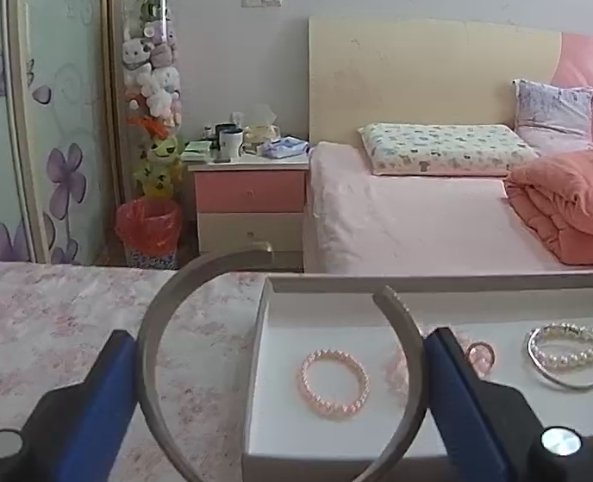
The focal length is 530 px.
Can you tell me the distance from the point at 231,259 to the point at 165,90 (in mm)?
2102

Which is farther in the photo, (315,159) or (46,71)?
(315,159)

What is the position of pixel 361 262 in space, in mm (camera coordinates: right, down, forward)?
(154, 51, 1250)

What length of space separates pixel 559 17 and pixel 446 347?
8.561 feet

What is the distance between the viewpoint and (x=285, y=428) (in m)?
0.318

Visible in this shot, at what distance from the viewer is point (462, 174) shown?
1868mm

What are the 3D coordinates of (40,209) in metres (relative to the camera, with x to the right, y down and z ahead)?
(-0.823, -0.092, 1.569)

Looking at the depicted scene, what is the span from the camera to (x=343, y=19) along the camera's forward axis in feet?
6.921

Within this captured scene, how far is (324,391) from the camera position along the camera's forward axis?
1.158 feet

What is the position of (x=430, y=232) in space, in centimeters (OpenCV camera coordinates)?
(36.8, -2.2, 142.6)

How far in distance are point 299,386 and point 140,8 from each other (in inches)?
80.33

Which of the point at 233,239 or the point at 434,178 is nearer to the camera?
the point at 434,178

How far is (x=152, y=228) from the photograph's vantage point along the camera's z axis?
2003 mm

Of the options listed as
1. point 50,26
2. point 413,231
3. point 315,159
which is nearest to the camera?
point 413,231

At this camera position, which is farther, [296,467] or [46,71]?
[46,71]

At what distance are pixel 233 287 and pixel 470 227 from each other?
1.110m

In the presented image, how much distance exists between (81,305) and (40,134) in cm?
135.2

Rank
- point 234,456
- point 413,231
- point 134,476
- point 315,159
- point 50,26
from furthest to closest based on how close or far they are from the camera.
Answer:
point 315,159 > point 50,26 > point 413,231 > point 234,456 > point 134,476

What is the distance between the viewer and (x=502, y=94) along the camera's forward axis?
2200 millimetres

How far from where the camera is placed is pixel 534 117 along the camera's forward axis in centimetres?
211.7

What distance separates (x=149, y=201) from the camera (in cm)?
215.0

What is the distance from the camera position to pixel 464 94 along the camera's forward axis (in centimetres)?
220.2

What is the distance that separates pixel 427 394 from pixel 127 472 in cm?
23.0
